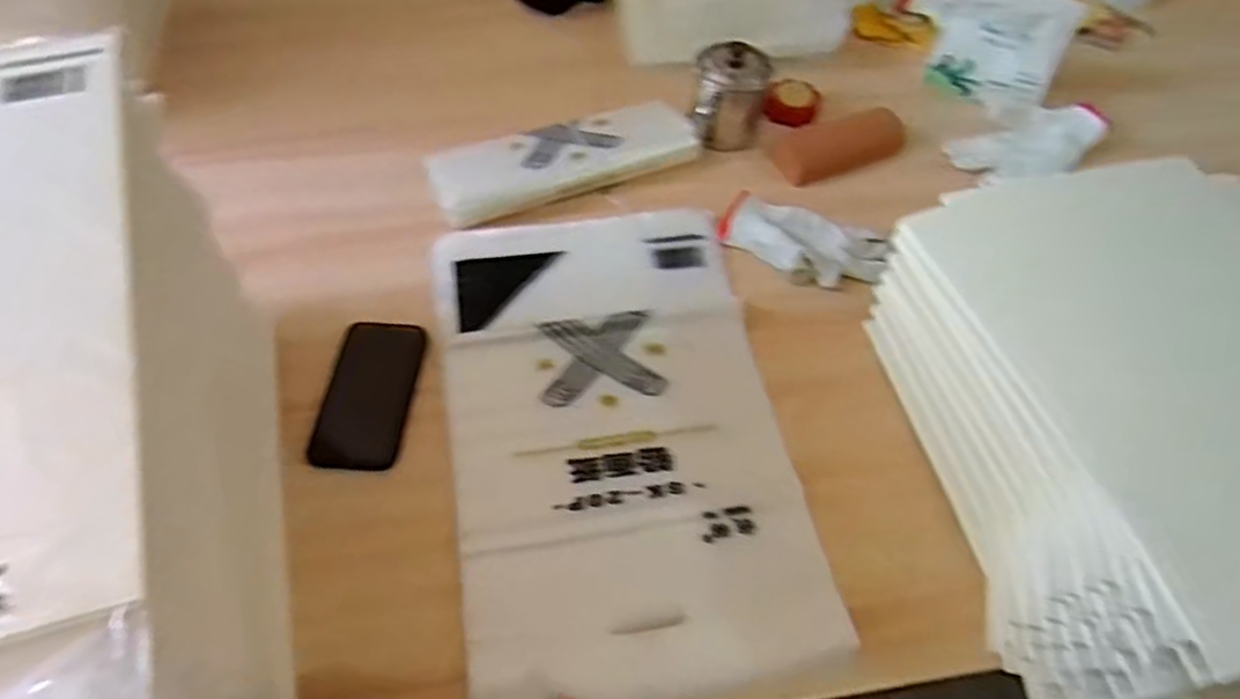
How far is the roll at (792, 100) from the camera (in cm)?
94.8
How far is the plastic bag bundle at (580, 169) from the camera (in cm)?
83.7
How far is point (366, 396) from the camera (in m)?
0.677
